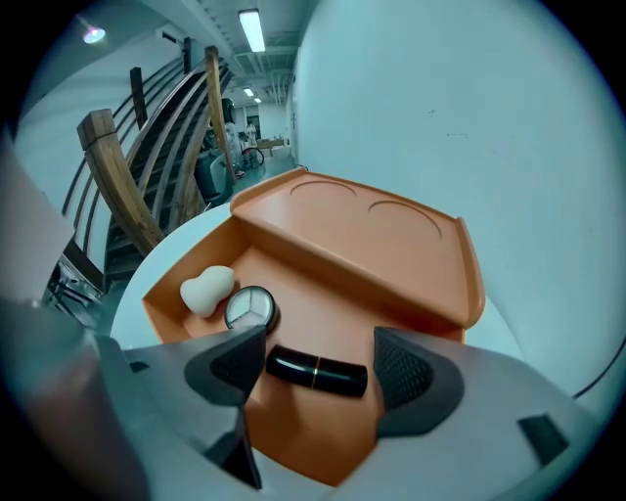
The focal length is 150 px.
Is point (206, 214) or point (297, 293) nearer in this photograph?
point (297, 293)

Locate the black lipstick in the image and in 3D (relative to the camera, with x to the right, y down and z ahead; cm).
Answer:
(316, 372), at (0.0, 8.2, 8.7)

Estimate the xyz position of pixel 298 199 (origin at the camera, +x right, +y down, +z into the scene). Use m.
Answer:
(-0.020, -0.064, 0.163)

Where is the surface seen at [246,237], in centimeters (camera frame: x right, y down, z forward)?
(-8.4, -2.1, 16.8)

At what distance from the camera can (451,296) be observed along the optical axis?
85mm

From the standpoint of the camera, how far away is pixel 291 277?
0.493 feet

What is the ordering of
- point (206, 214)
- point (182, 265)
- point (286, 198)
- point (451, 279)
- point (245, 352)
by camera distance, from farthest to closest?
point (206, 214) > point (286, 198) > point (182, 265) > point (451, 279) > point (245, 352)

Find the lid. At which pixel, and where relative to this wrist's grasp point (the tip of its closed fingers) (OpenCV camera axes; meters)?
(372, 241), offset (0.054, -0.064, 0.014)

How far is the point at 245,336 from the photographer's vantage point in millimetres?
70

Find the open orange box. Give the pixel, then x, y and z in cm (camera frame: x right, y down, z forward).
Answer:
[333,307], at (1.6, 4.9, 13.3)

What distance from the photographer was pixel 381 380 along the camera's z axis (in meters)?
0.072

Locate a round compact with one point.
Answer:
(251, 307)

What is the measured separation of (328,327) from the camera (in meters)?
0.118

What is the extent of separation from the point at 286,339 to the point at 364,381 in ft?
0.224

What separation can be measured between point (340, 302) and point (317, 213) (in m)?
0.090

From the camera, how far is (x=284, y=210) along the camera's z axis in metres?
0.148

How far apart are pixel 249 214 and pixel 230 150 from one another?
9.790 feet

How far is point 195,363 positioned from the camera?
3.9cm

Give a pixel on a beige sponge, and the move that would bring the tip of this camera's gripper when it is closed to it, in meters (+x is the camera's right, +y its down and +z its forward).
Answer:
[207,291], offset (-0.093, -0.019, 0.011)

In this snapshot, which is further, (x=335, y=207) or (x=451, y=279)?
(x=335, y=207)

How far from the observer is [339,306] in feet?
0.442

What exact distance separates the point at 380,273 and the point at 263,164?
13.121 feet
